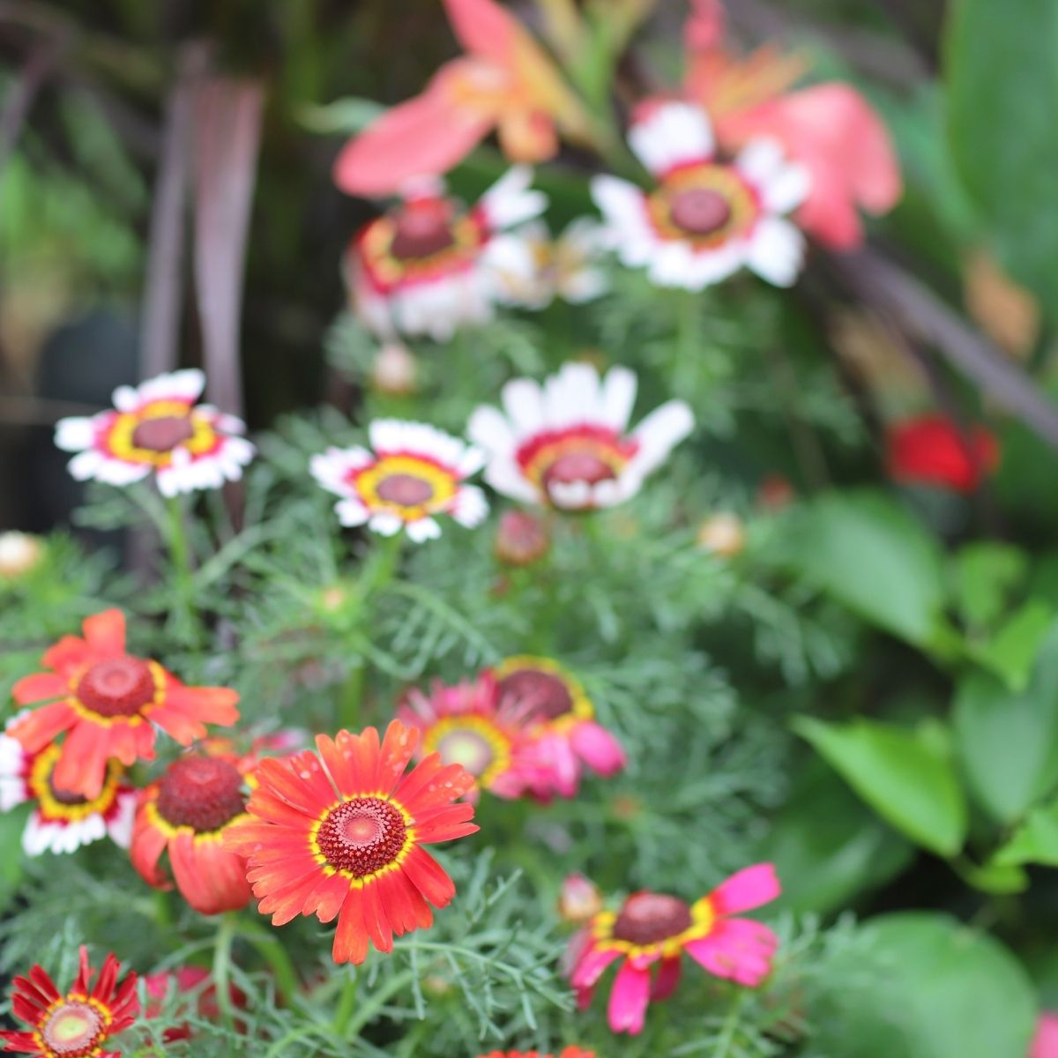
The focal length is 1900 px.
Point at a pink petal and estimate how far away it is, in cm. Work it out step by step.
Pixel: (413, 139)
Endpoints: (339, 186), (478, 108)
Size in pixels = √((478 - 339)² + (186 - 108)²) = 159 px
Real size ≈ 4.8 cm
Distance = focal length × real size / size in pixels = 1900 × 4.8 / 159 = 57.4 cm
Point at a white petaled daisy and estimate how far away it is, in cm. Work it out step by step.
Pixel: (576, 439)
Endpoints: (476, 443), (692, 427)
Size in pixels = √((692 - 476)² + (443 - 427)²) = 217 px
Real size ≈ 5.4 cm
Distance = focal length × real size / size in pixels = 1900 × 5.4 / 217 = 47.3 cm
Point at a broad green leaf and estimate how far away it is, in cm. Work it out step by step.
Pixel: (897, 778)
Endpoints: (800, 716), (964, 830)
Size in pixels = √((964 - 800)² + (830 - 716)²) = 200 px
Real size ≈ 5.1 cm
Distance = focal length × real size / size in pixels = 1900 × 5.1 / 200 = 48.5 cm
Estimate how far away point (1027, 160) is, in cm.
60.6
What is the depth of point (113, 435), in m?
0.430
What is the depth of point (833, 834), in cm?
50.4
